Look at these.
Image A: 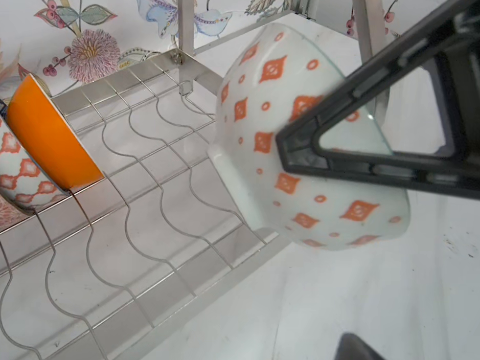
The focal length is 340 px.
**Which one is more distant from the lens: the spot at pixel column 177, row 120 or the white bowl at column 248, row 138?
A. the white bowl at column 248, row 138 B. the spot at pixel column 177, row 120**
B.

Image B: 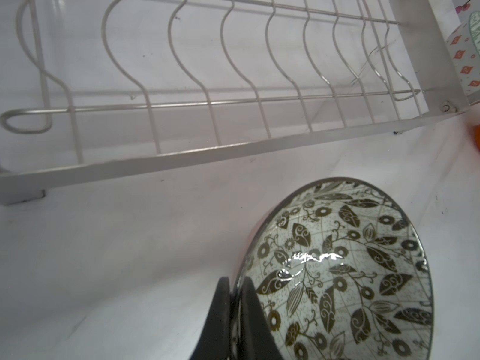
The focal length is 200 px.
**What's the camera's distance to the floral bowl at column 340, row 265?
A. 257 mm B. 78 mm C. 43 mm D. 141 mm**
D.

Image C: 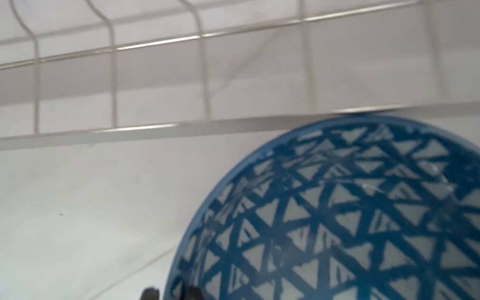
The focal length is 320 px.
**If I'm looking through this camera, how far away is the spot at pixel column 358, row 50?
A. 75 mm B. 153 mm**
B.

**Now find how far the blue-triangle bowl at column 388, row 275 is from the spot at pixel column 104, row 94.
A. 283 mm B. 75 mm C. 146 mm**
C.

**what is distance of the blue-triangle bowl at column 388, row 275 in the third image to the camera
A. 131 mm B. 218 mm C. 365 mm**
A.

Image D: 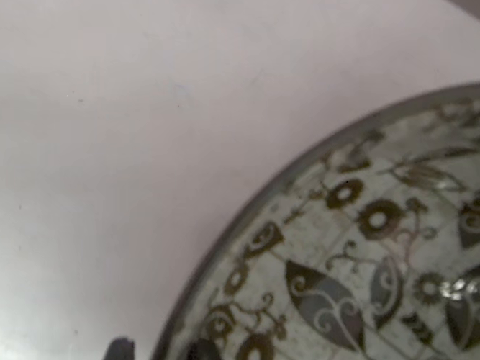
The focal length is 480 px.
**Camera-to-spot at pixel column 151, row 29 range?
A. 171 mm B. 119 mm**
B.

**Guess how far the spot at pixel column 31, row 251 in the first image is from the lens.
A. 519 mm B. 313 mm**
B.

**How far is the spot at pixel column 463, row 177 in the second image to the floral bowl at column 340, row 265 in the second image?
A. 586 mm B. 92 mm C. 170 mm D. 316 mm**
D.

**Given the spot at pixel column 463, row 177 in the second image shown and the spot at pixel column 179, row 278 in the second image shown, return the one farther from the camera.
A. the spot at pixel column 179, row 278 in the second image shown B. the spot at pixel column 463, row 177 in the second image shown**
B.

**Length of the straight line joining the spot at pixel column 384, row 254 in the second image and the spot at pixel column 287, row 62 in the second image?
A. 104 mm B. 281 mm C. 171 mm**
C.

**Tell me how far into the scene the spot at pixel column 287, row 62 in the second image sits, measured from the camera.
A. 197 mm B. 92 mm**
A.

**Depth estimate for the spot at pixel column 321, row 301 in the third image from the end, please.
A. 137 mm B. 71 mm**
A.

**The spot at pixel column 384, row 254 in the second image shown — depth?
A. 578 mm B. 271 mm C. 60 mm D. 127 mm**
D.

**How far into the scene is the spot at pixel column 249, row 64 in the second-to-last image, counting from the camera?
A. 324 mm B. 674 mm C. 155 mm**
C.

